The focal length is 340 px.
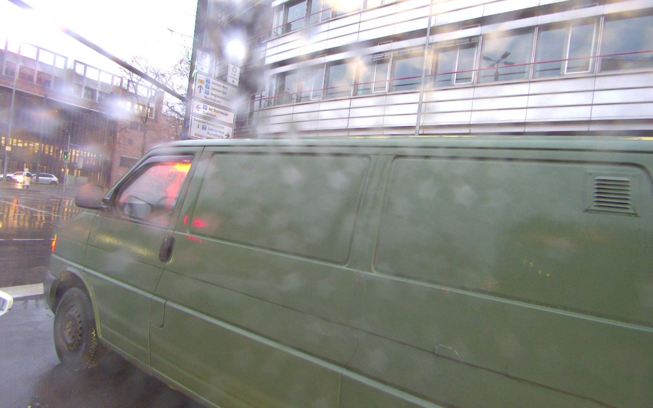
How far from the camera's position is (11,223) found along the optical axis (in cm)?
3262

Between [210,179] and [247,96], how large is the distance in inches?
21.4

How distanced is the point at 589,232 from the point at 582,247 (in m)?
0.11

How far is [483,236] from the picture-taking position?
118 centimetres

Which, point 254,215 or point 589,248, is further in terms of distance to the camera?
point 254,215

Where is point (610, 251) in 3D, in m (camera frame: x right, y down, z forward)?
(0.86, 0.11, 1.02)

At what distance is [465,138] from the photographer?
1.44 meters

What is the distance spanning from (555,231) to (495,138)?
421mm

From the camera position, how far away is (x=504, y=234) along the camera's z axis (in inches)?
50.2

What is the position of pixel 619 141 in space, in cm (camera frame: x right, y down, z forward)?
(100, -24, 115)

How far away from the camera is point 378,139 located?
1.67m

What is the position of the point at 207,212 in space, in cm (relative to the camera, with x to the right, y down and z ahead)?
(-74, 0, 204)

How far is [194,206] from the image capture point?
2117 millimetres

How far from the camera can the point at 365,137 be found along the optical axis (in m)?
1.68

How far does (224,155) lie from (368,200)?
112 centimetres

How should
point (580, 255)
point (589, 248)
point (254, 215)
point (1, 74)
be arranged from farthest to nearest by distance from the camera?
point (1, 74) → point (254, 215) → point (589, 248) → point (580, 255)

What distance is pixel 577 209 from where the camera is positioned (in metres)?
1.09

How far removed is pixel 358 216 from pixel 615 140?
3.30ft

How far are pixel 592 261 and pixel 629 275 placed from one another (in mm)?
101

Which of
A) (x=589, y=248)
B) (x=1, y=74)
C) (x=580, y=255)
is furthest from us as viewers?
(x=1, y=74)

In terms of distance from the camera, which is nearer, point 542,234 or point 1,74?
point 542,234

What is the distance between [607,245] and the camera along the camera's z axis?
3.68ft

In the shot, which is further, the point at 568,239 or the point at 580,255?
the point at 568,239
